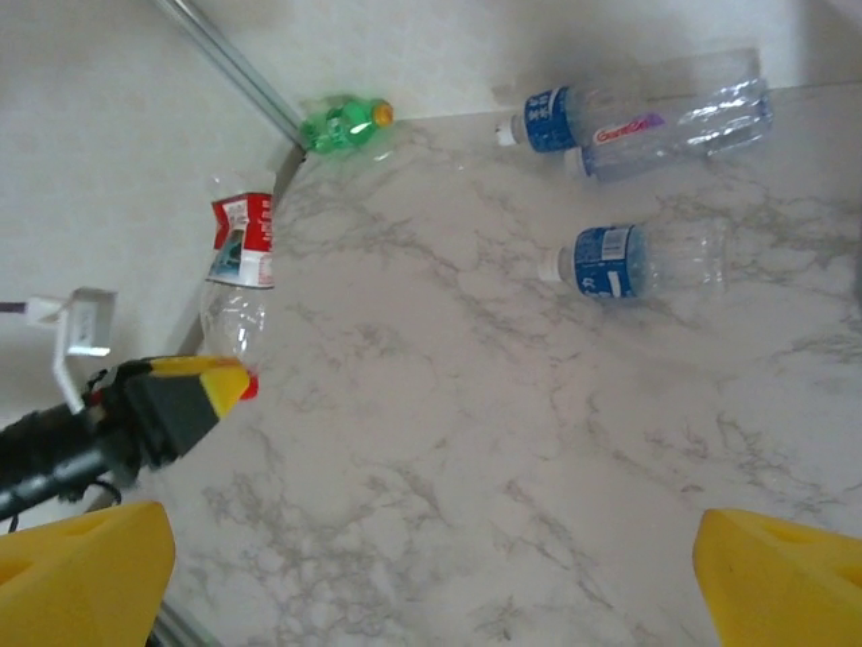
Width of the green bottle at (345, 127) greater than 0.04 meters? Write 1 for yes and 0 for no.
Answer: 1
